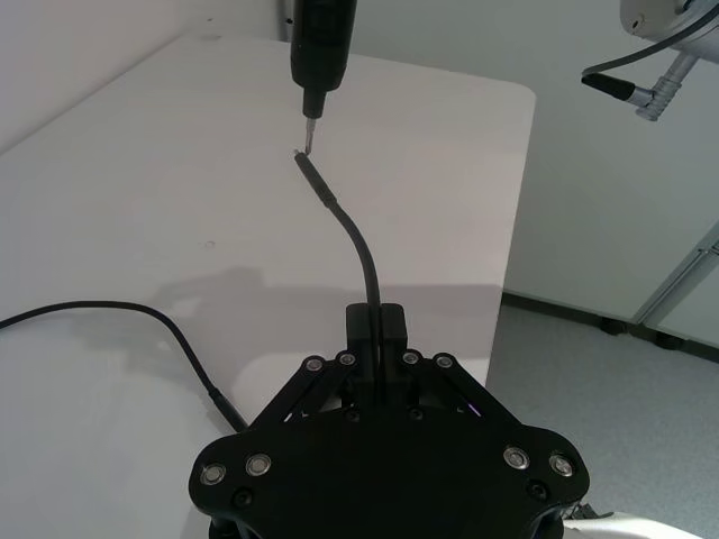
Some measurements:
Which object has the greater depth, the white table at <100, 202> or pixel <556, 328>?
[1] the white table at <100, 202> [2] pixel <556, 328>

2

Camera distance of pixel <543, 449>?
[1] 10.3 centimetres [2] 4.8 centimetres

1

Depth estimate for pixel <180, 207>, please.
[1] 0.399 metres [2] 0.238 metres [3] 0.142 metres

1

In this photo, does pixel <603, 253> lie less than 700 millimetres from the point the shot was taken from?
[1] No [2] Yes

1

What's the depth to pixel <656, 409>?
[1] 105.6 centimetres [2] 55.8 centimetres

1

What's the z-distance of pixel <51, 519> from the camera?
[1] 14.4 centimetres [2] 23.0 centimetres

2

